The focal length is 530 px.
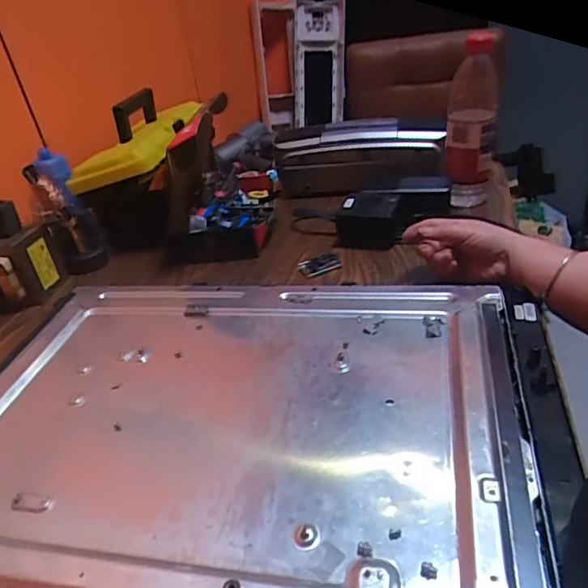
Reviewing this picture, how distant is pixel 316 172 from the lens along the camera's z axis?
2.673 ft

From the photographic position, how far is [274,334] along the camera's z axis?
1.832ft

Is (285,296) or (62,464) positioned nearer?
(62,464)

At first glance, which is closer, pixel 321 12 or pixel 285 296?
pixel 285 296

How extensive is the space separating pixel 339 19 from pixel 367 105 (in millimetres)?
390

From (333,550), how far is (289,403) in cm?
14.6

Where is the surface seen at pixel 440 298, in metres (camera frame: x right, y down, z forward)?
(0.158, 0.005, 0.567)

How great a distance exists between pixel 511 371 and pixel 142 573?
336mm

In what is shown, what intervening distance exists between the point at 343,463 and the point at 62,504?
222mm

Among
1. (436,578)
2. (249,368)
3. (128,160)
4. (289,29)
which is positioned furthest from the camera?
(289,29)

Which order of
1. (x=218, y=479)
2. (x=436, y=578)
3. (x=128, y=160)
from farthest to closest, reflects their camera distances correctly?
(x=128, y=160) > (x=218, y=479) > (x=436, y=578)

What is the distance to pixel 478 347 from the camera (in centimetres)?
49.4

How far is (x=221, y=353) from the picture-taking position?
546mm

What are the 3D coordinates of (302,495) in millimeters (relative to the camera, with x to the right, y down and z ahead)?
(6, 150, 393)

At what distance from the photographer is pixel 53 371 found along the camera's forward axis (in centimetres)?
54.6

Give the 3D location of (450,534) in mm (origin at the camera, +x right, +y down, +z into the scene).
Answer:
(104, 159, 349)

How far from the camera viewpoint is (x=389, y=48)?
1.104 metres

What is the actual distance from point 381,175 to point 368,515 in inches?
21.07

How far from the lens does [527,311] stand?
54.8cm

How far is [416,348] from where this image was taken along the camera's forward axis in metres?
0.511

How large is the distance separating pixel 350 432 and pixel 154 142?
19.89 inches

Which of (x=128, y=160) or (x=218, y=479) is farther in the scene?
(x=128, y=160)

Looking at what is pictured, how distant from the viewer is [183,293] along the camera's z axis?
25.09 inches
